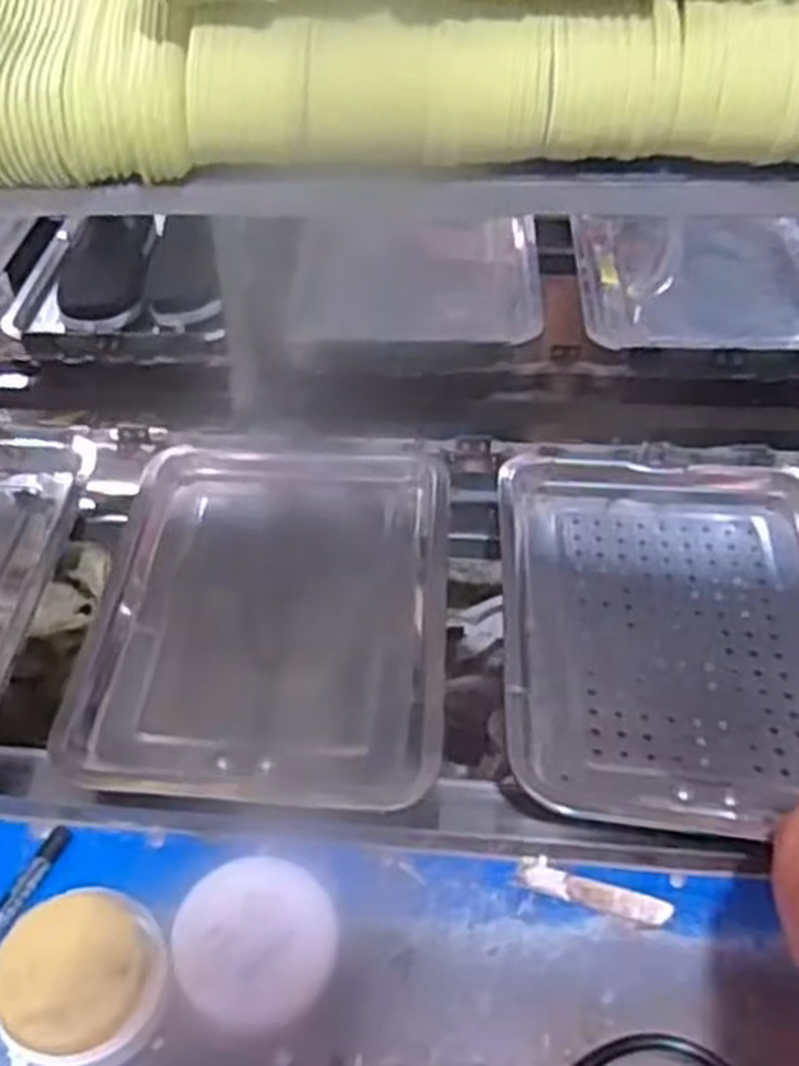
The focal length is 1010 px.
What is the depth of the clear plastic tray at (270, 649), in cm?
79.1
